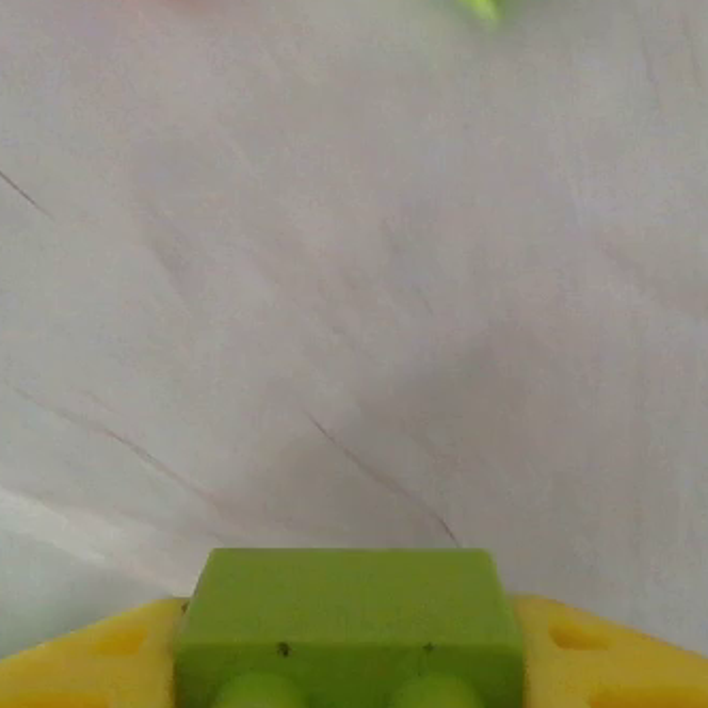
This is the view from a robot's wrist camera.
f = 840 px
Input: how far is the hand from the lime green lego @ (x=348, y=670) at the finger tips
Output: 0.7 inches
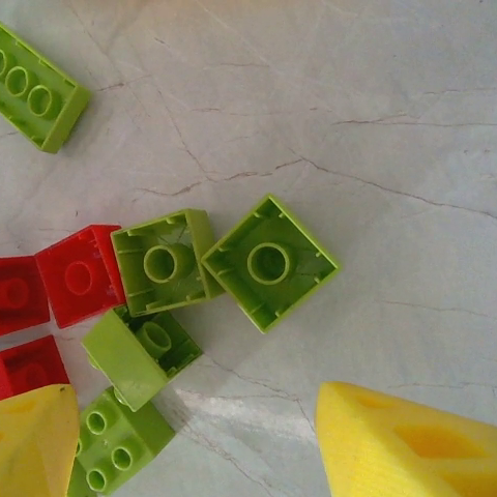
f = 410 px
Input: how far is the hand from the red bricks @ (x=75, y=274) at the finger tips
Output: 3.2 inches
